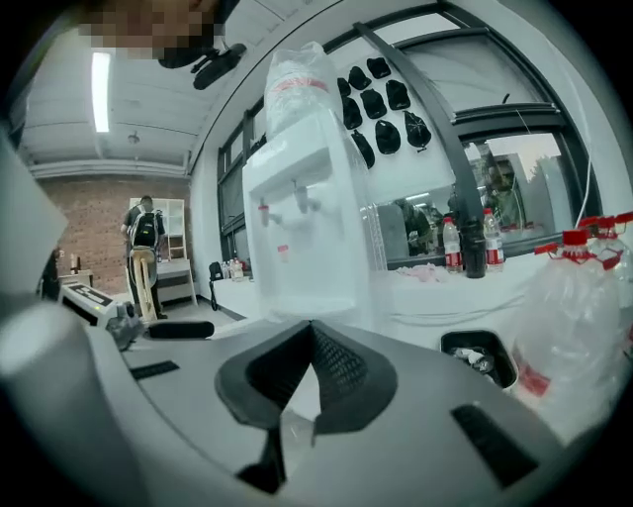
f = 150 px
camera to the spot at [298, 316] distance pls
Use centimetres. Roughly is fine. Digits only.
27
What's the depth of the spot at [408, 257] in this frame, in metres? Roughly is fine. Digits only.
0.76
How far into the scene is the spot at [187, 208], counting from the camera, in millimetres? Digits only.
2431
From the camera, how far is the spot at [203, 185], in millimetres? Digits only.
1843
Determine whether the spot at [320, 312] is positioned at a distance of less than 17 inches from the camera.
yes
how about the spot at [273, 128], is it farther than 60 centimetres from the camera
no
